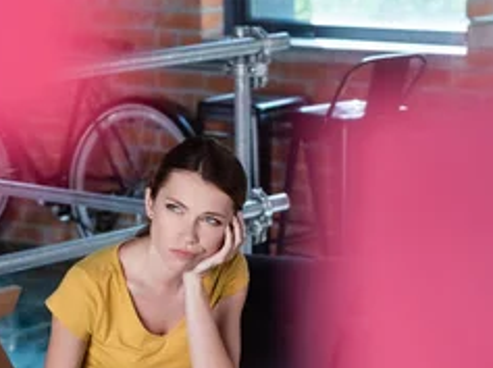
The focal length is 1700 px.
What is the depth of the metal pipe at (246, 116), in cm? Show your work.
Edge pixels: (245, 58), (249, 189)
Physical span: about 28.9 cm
Apparent span = sqrt((249 - 245)^2 + (189 - 58)^2) = 131 px
Depth = focal length * physical span / apparent span = 1700 * 28.9 / 131 = 375.0 cm
